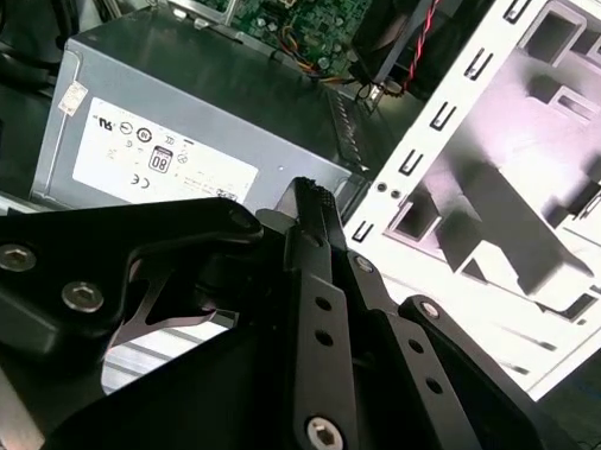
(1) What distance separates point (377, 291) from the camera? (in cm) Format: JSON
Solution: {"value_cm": 11.7}
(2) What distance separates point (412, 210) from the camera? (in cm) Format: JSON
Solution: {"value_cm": 38.4}
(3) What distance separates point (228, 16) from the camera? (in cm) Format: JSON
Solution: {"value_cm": 28.7}
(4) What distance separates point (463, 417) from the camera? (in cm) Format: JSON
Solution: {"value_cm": 7.9}
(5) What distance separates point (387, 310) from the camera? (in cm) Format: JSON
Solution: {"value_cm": 11.1}
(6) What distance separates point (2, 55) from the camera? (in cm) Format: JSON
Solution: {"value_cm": 32.2}
